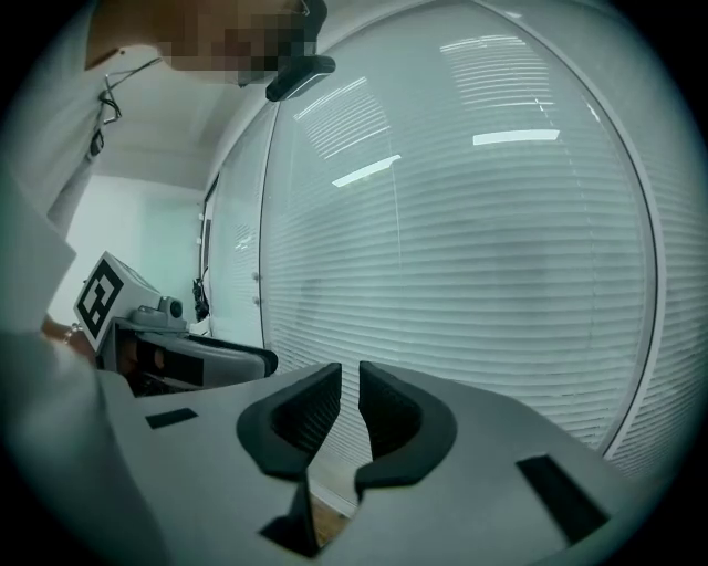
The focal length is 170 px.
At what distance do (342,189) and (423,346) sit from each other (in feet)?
1.299

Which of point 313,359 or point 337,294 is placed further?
point 313,359

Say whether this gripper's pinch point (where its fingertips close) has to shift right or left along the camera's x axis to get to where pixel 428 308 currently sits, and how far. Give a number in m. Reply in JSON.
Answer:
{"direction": "right", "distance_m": 0.142}

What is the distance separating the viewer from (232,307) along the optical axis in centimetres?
80.2

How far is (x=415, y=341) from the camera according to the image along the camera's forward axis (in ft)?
0.975

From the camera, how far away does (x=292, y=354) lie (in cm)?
50.7

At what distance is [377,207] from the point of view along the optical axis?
1.099 ft

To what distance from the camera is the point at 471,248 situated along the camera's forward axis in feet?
0.790

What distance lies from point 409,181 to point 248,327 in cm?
81.6

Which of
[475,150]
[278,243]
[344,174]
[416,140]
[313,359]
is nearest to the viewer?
[475,150]

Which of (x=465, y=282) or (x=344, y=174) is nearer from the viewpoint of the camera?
(x=465, y=282)

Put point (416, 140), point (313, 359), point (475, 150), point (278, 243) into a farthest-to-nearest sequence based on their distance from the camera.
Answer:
1. point (278, 243)
2. point (313, 359)
3. point (416, 140)
4. point (475, 150)

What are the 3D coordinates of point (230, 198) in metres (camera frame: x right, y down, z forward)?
(-0.813, -0.537, 0.895)

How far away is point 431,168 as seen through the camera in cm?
26.7

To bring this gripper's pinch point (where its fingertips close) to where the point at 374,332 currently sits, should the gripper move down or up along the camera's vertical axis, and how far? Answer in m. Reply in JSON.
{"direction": "down", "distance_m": 0.060}

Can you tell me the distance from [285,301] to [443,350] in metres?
0.457

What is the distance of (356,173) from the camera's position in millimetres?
362

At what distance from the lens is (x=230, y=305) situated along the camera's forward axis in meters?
0.829

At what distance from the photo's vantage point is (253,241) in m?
0.636

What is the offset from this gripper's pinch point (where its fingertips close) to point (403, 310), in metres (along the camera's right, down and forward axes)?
(0.102, 0.006, 0.204)

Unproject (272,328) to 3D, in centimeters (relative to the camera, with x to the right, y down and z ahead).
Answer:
(-29.7, 18.2, 56.6)

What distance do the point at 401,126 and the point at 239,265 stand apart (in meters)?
0.849

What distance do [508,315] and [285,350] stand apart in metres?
0.606

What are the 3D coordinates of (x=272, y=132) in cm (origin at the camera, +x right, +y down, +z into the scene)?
(-39.7, -72.5, 61.3)

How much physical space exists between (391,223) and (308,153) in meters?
0.402

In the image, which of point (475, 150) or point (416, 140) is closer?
point (475, 150)

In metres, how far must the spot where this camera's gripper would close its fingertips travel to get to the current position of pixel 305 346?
0.414
